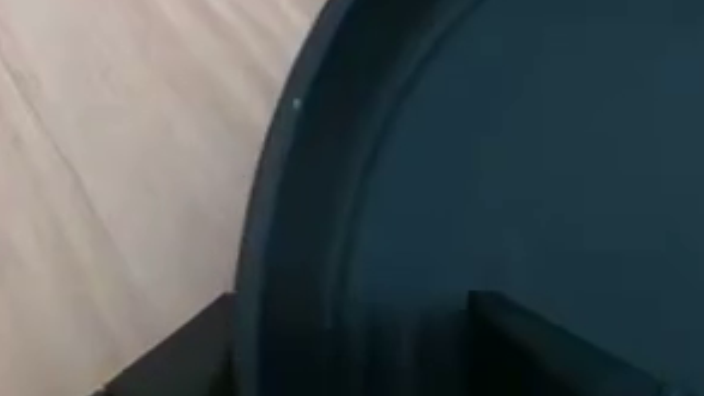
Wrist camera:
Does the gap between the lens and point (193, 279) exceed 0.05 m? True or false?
true

